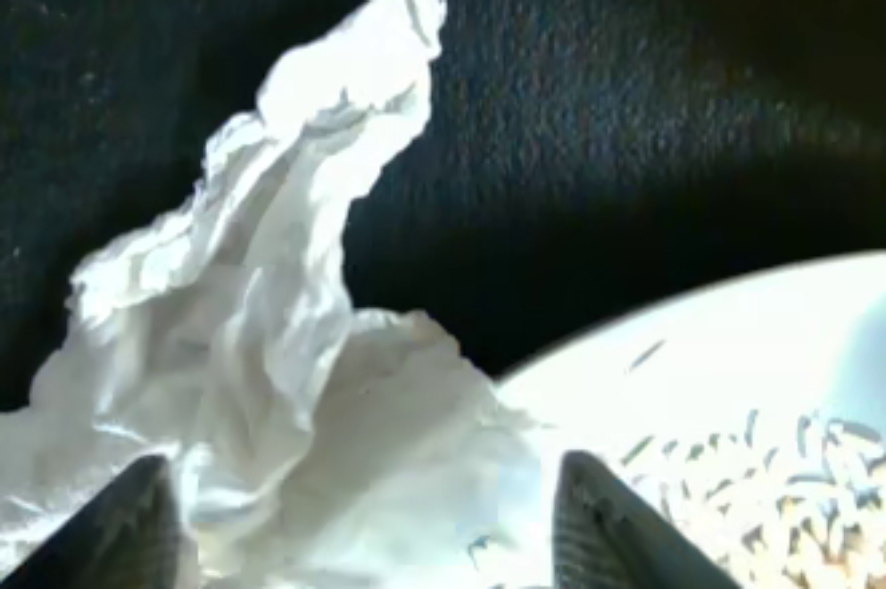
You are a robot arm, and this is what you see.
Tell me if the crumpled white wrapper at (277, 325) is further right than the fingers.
No
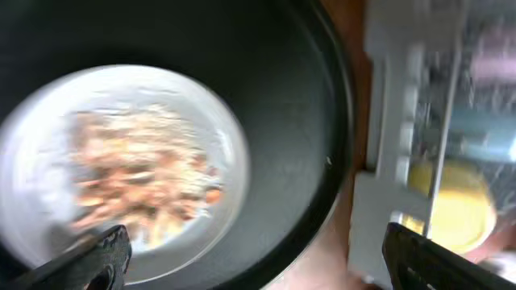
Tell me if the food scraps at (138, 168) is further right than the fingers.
No
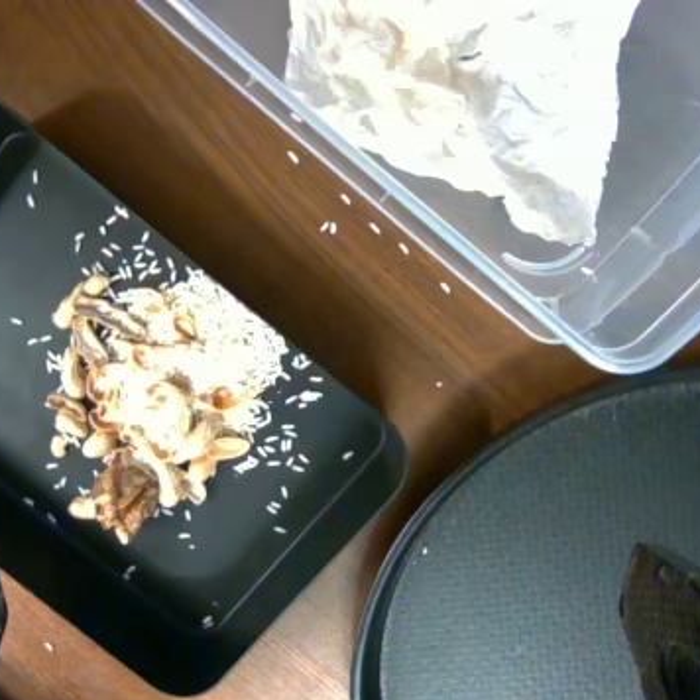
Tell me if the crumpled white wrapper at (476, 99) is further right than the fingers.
Yes
